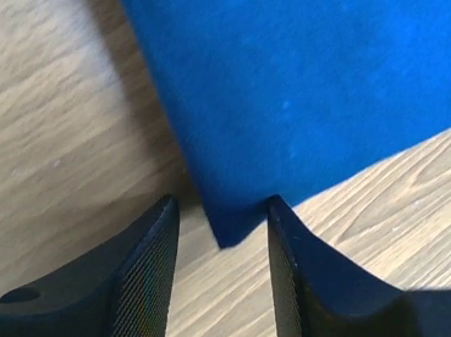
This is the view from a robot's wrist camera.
Relative to the gripper, the blue cloth located at (x=331, y=0) is on the right.
